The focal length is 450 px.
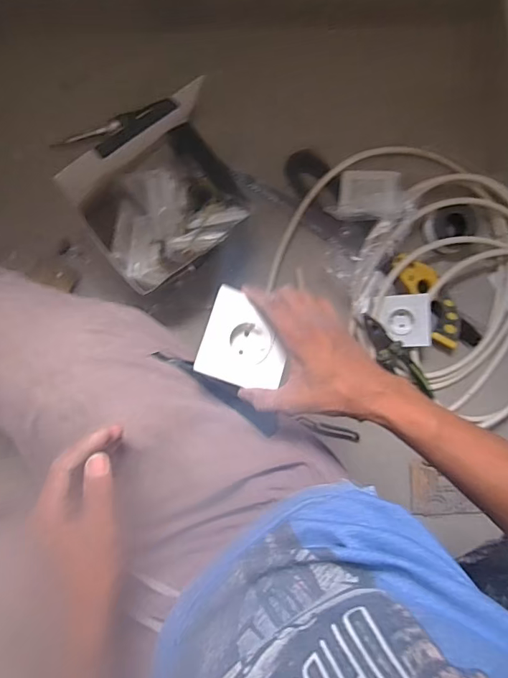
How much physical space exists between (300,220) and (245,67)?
249 millimetres

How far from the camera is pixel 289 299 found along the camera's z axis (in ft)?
1.42

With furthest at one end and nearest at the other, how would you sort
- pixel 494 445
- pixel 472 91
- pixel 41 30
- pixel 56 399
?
pixel 472 91
pixel 41 30
pixel 56 399
pixel 494 445

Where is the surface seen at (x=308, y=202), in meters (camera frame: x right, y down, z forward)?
(0.091, -0.228, 0.760)

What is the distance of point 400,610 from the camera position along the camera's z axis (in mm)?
264

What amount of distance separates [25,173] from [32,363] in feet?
1.42

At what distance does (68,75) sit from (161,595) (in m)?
0.75

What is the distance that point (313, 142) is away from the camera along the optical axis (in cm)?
76.1

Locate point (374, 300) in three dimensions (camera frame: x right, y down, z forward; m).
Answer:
(0.201, -0.064, 0.759)

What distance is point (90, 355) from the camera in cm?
44.8

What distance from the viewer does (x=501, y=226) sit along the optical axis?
2.632 feet

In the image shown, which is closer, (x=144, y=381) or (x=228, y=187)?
(x=144, y=381)

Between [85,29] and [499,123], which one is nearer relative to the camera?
[85,29]

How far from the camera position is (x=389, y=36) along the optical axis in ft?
2.38

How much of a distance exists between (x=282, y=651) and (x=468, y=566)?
566 mm

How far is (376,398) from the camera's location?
392mm

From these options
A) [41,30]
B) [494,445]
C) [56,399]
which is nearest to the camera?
[494,445]

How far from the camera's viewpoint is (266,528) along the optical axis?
0.41 meters

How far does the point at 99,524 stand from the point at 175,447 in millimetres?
109

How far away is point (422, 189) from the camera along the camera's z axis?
77.0 cm

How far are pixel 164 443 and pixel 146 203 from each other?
14.22 inches

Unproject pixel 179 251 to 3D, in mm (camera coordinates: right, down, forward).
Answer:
(-111, -129, 670)
